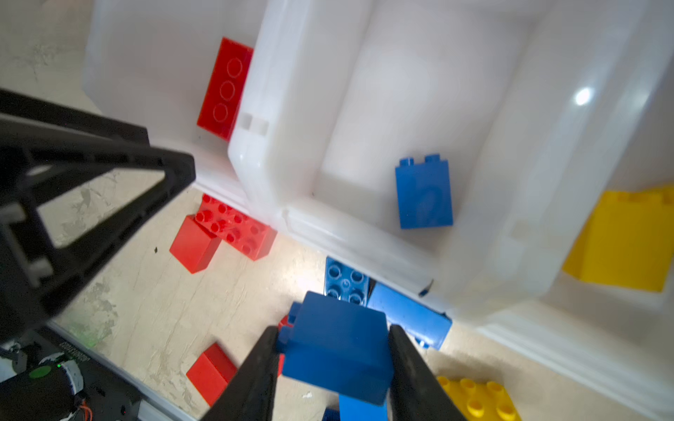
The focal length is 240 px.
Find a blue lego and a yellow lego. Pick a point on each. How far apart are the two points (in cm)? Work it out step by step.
Blue lego: pixel (422, 180), depth ≈ 15.1 cm
Yellow lego: pixel (483, 402), depth ≈ 14.9 cm
Gap across the image ≈ 13.7 cm
Depth gap = 15.1 − 14.9 = 0.2 cm
Total distance = √(gap across the image² + depth gap²) = √(13.7² + 0.2²) = 13.7 cm
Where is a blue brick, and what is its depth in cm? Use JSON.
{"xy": [427, 325], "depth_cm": 14.3}
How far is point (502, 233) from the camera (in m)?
0.088
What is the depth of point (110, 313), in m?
0.261
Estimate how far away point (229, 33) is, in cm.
20.2
